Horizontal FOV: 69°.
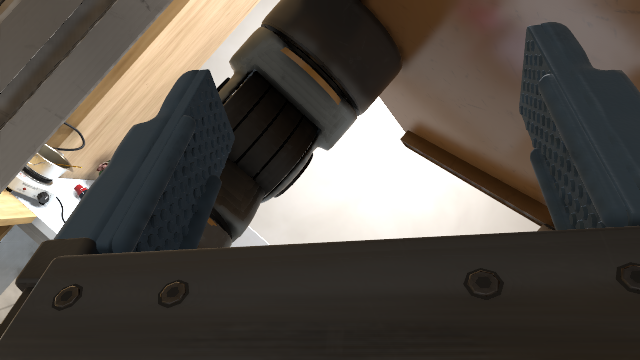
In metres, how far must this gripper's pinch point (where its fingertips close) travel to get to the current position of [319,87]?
0.340

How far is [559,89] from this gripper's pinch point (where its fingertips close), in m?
0.060

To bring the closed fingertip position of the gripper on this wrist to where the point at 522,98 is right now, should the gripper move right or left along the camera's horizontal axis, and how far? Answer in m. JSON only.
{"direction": "right", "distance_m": 0.047}

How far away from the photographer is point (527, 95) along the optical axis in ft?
0.447

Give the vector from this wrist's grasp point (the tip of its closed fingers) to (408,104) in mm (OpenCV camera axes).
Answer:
(103, -71, 472)

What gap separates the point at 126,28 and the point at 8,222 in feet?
4.122

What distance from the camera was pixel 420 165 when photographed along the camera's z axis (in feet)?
8.232

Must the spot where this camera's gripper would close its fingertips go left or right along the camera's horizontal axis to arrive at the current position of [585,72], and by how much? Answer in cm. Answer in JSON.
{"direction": "right", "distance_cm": 4.7}

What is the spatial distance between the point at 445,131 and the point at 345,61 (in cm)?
20.6

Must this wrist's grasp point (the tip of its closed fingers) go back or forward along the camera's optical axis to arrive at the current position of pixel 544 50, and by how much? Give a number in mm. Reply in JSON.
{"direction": "back", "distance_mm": 31}

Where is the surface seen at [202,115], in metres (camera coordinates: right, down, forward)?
(-0.036, -0.020, 0.143)

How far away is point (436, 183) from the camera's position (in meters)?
2.506

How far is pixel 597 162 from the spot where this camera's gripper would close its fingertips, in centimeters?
7.8

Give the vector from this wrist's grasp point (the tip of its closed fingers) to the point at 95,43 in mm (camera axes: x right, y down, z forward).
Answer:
(-98, -22, 26)

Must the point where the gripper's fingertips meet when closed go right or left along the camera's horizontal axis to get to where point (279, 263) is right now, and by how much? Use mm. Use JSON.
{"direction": "left", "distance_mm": 20}

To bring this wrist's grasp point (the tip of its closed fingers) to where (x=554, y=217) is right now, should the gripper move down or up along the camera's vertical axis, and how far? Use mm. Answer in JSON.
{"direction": "down", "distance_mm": 38}

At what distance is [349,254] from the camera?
6.8cm

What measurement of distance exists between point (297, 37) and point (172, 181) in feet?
1.182

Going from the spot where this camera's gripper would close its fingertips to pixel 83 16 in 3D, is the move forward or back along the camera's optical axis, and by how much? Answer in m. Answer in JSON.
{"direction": "forward", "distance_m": 0.024}

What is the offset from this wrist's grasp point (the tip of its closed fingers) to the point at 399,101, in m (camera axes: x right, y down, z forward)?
(0.094, -0.078, 0.491)
